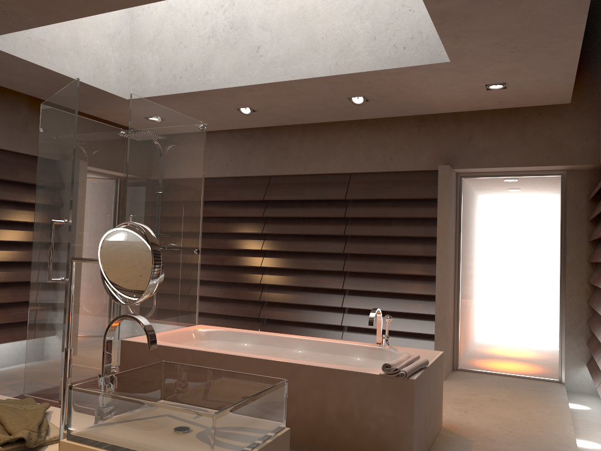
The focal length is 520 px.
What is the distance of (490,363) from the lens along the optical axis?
16.8ft

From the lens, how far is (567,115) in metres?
4.72

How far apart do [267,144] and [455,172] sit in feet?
6.96

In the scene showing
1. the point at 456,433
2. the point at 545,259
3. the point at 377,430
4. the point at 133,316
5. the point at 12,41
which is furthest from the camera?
the point at 545,259

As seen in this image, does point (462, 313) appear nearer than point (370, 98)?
No

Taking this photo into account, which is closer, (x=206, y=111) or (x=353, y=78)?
(x=353, y=78)

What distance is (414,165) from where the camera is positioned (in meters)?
5.28

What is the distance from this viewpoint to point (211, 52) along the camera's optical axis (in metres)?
4.49

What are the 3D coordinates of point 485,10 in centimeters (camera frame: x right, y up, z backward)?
(102, 118, -286)

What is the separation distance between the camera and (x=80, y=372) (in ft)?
14.3

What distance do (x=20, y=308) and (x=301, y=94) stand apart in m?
3.37

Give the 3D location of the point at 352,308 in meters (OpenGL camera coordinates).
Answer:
(0.54, -0.85, -5.39)

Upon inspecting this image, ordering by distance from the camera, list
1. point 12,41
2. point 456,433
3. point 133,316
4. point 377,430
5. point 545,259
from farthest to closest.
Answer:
point 545,259
point 12,41
point 456,433
point 377,430
point 133,316

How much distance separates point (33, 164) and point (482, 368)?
490cm

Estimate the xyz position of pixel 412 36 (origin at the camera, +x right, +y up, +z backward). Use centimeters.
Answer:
(81, 136, -376)

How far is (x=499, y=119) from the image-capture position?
496 centimetres

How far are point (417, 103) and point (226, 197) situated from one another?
2.53 m

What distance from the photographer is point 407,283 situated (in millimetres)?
5207

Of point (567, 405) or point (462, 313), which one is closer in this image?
point (567, 405)

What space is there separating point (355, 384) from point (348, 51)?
246 cm

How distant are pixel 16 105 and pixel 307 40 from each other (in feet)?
9.62

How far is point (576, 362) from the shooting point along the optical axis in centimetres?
480

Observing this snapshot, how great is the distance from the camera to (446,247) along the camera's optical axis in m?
4.86
